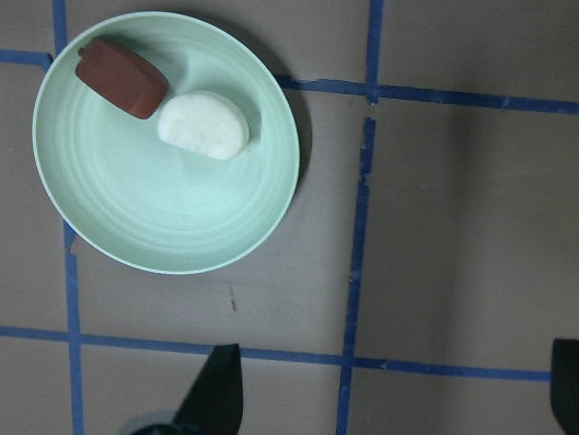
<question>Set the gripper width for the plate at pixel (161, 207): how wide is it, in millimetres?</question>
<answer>199</answer>
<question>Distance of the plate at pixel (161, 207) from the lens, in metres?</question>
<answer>0.414</answer>
